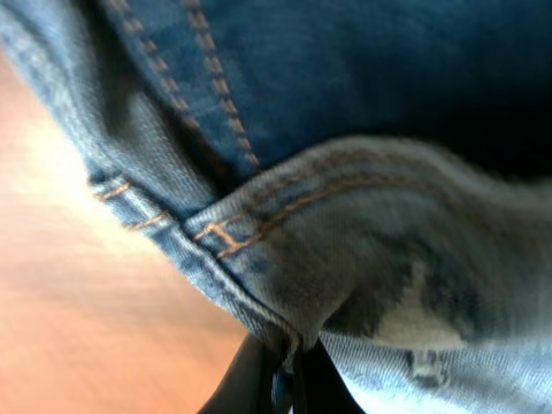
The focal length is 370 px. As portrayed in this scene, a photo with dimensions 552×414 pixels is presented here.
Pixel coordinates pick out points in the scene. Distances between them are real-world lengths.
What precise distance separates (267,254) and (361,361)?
1.66 inches

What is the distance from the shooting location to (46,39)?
0.069 meters

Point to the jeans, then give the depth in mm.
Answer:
[378, 69], 72 mm

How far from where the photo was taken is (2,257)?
100mm

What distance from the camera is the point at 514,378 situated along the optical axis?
10.3 cm

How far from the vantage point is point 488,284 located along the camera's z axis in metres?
0.092

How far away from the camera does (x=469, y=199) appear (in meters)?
0.085

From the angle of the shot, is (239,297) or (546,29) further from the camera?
(239,297)

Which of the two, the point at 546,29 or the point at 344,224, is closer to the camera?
the point at 546,29

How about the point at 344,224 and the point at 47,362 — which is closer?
the point at 344,224

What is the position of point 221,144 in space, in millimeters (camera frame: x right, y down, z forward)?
(-12, -13, 81)

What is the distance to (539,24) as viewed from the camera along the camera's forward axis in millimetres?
67

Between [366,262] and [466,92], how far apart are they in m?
0.044

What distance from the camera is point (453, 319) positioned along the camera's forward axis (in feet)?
0.313

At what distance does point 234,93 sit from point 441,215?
5.5 centimetres

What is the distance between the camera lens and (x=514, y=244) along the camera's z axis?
0.089 meters

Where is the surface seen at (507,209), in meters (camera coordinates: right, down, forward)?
(0.055, 0.001, 0.086)

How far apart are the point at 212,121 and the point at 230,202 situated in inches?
0.72
